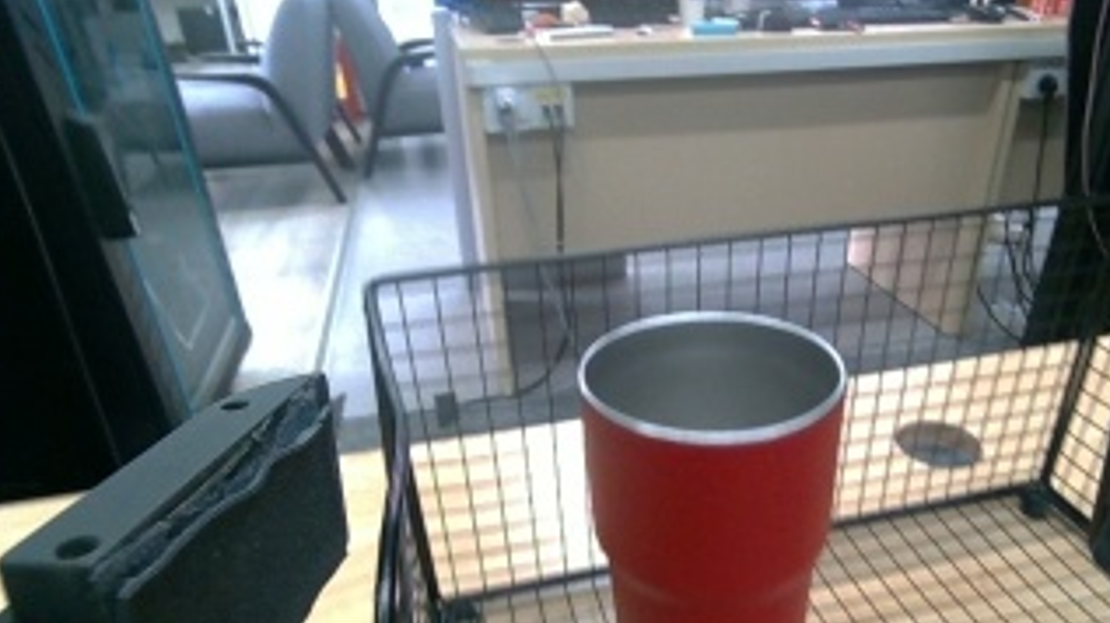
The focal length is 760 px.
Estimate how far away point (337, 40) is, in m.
3.016
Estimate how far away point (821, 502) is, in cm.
23.8
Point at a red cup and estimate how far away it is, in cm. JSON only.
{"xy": [712, 386], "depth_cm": 28.2}
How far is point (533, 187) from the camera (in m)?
1.523
